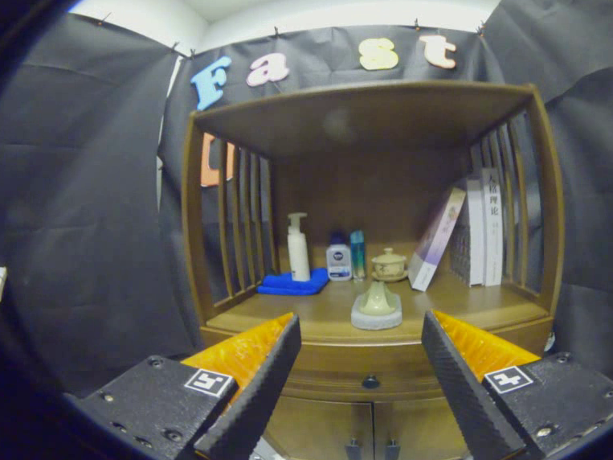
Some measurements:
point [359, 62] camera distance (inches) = 38.2
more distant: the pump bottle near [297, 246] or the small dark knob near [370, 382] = pump bottle
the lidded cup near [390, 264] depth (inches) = 21.8
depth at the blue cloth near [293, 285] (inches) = 21.7
